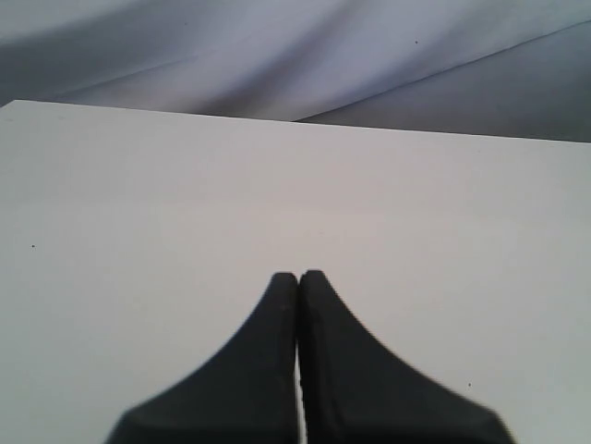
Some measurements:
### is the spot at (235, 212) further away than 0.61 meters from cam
no

